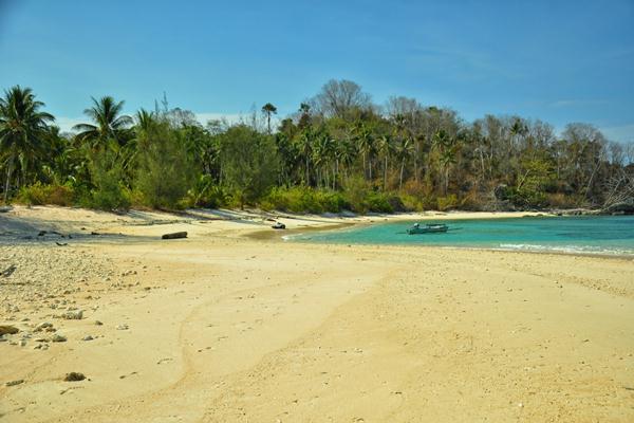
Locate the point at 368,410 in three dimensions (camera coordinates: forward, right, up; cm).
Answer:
(491, 53, -206)

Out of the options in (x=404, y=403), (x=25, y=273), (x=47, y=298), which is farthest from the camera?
(x=25, y=273)

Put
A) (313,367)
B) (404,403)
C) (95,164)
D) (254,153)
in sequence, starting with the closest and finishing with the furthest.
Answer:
(404,403) → (313,367) → (95,164) → (254,153)

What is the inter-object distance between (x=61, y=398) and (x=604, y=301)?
10456mm

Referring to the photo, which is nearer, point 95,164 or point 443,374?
point 443,374

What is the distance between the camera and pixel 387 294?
10828 mm

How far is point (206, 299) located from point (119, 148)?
4393 cm

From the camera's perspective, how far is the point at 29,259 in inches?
569

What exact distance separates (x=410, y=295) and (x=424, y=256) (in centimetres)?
907

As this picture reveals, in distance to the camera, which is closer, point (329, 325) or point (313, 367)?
point (313, 367)

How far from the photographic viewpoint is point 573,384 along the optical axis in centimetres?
561

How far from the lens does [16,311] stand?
8.19 m

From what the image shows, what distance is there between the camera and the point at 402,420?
471cm

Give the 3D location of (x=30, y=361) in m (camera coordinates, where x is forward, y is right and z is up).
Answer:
(5.89, -3.57, -1.86)

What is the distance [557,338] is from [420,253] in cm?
1369

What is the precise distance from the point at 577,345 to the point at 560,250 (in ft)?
60.8

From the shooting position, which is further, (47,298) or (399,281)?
(399,281)

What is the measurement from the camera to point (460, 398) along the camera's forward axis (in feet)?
17.1

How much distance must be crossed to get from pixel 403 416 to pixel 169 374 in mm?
2815

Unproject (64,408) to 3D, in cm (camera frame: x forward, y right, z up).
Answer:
(479, -254, -199)

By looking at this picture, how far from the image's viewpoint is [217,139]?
69.8 m

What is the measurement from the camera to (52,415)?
183 inches

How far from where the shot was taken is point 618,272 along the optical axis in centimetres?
1509
